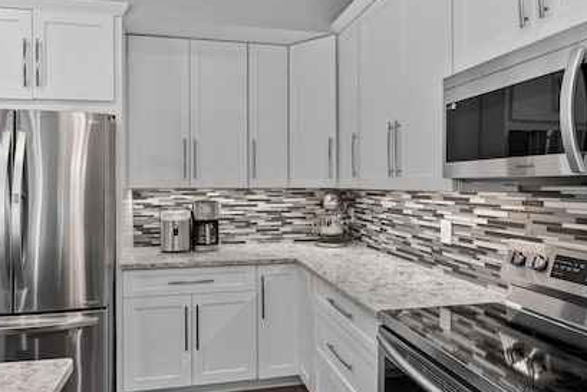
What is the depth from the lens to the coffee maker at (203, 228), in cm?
308.4
